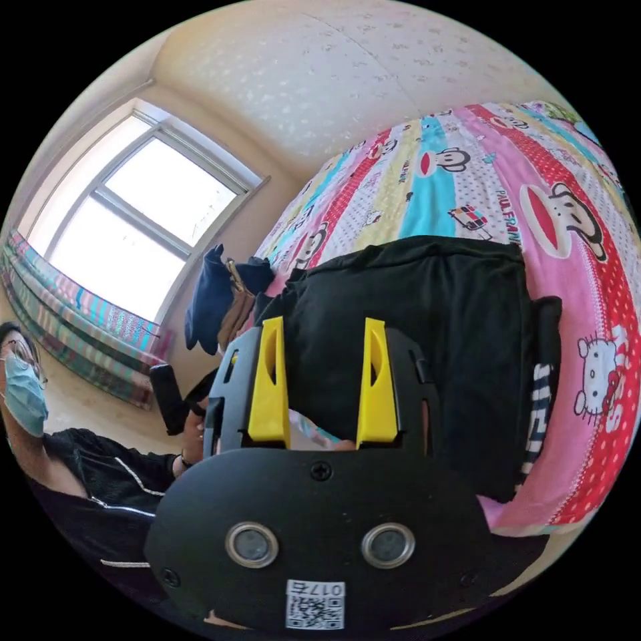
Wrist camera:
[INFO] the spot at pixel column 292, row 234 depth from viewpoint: 689 mm
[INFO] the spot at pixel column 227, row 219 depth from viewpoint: 1159 mm
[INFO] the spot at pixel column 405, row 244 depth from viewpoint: 244 mm
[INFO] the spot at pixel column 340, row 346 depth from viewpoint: 236 mm
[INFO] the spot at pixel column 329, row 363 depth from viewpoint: 235 mm
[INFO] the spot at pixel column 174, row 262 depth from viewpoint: 1109 mm
